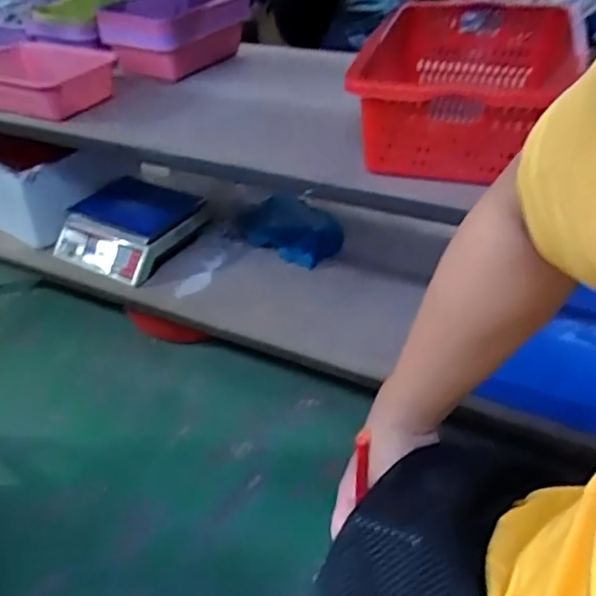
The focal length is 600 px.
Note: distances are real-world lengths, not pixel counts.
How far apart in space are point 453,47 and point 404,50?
0.152 meters

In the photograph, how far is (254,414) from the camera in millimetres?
1319

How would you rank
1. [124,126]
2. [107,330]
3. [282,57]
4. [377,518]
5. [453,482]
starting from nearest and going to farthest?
[377,518] < [453,482] < [124,126] < [282,57] < [107,330]

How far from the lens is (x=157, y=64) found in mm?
1243

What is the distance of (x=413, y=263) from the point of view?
51.37 inches

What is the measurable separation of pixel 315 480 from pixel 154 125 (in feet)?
2.494

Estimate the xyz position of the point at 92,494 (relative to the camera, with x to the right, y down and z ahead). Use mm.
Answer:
(-414, 396, 1147)

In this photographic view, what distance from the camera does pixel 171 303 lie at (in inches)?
52.71

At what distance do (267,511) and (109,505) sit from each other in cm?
31.5

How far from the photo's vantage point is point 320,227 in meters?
1.389

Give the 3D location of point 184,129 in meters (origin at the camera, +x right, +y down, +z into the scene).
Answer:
(-0.220, -0.321, 1.174)

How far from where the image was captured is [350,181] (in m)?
1.288

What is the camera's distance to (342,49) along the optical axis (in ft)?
4.453

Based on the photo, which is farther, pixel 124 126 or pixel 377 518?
pixel 124 126

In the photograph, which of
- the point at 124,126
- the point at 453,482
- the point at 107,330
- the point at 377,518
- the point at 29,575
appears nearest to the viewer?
the point at 377,518

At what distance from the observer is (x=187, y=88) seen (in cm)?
123.6

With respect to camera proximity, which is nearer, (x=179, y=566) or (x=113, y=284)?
(x=179, y=566)

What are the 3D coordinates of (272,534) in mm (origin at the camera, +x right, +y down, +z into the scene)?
(-48, 448, 1095)

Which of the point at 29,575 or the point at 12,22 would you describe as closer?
the point at 29,575

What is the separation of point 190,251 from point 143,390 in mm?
343

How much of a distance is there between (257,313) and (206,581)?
1.808ft

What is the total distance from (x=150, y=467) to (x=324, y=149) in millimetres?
740

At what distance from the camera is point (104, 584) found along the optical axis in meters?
0.999
